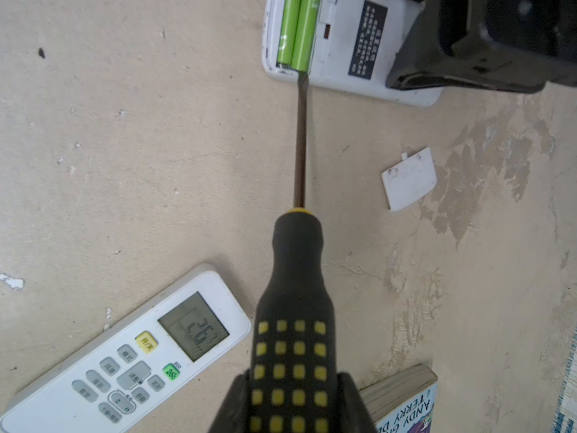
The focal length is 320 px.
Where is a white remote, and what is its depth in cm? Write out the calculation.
Position in the image: (97, 393)
Endpoints: (97, 337), (152, 409)
Apparent size = sqrt((152 - 97)^2 + (409 - 337)^2) = 91 px
Real size: about 5.4 cm
Distance from the camera = focal length * real size / apparent size = 320 * 5.4 / 91 = 19.0 cm
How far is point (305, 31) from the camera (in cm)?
17.3
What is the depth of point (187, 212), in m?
0.187
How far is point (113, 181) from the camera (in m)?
0.167
